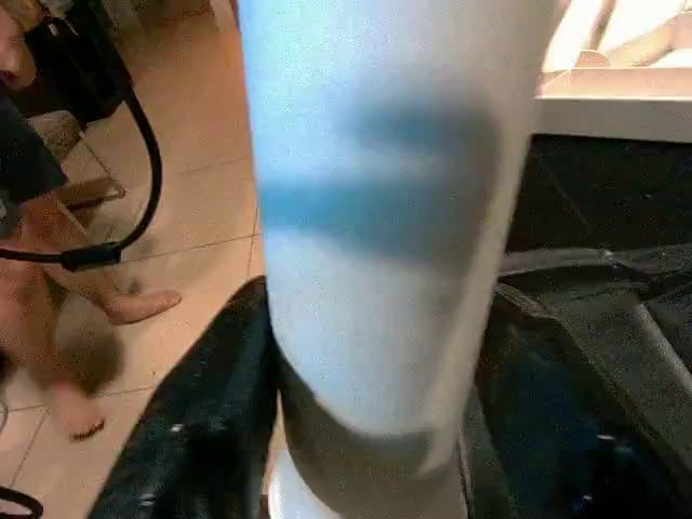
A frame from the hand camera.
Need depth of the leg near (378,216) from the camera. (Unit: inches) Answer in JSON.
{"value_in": 2.3}

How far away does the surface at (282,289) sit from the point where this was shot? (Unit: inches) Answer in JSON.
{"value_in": 2.8}

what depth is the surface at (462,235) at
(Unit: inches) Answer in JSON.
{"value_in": 2.4}

